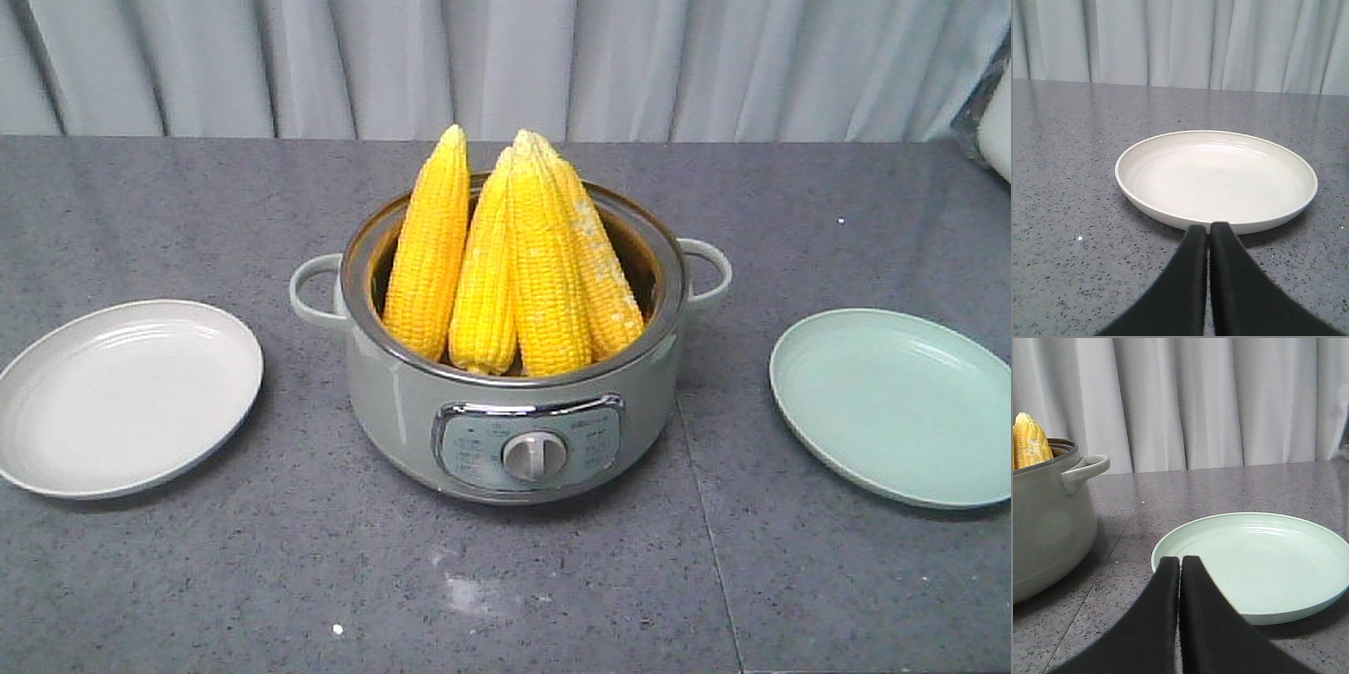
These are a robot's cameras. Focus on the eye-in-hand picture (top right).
**Is my end effector aligned on the white plate @ x=1217, y=179 inside 0.05 m? True or false?**
False.

**After a 0.6 m push forward along its pointing axis, is the end effector still shy of the white plate @ x=1217, y=179? True or false?**
False.

